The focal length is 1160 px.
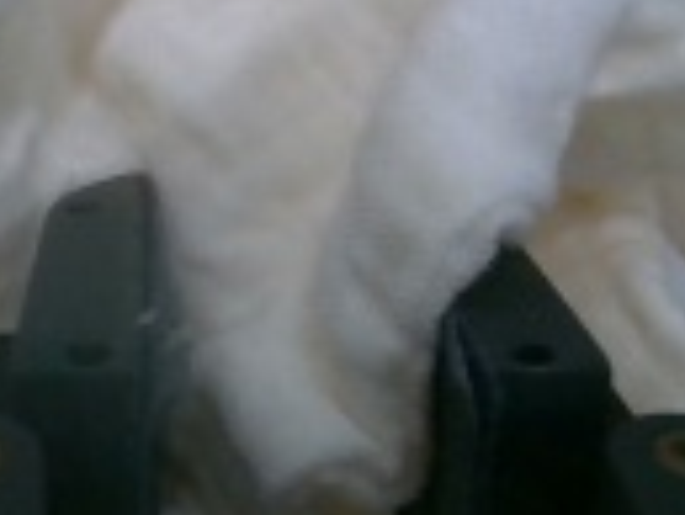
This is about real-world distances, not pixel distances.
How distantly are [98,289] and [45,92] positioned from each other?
1.05 inches

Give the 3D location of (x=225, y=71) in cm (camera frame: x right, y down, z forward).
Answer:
(-1.1, -1.7, 10.3)

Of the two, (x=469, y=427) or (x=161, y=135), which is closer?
(x=469, y=427)

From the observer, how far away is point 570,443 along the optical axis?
79 mm

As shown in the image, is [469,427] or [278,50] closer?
[469,427]

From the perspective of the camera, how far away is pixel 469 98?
0.096m

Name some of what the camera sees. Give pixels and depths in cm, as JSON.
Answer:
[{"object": "cloth", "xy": [305, 337], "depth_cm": 9.5}]

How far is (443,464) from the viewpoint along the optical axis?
0.086 metres

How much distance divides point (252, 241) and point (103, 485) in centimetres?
3.0

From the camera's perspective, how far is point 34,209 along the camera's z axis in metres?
0.098

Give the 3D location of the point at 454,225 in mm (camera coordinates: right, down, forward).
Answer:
(8, -3, 91)

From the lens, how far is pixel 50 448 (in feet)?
0.241

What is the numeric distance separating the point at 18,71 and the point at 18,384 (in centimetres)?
3.7

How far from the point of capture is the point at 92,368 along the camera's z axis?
0.074 meters

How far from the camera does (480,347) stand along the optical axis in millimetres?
82

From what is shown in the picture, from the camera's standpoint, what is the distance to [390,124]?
3.80 inches

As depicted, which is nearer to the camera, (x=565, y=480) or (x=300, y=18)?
(x=565, y=480)

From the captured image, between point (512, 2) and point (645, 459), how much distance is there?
1.62 inches
